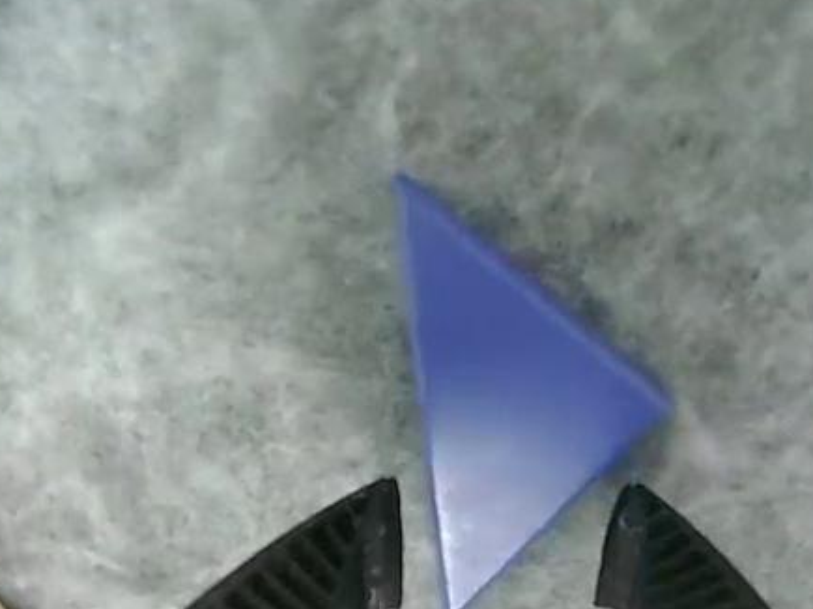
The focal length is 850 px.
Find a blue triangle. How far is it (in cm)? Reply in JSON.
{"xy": [531, 404], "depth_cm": 11.5}
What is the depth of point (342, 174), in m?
0.12
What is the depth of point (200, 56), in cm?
11.3
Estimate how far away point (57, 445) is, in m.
0.14
